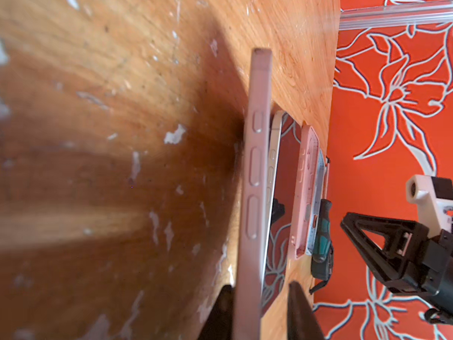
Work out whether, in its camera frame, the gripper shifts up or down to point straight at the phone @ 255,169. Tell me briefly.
Up, as the camera sees it.
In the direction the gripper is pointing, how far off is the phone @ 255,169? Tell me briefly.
1.0 centimeters ahead.
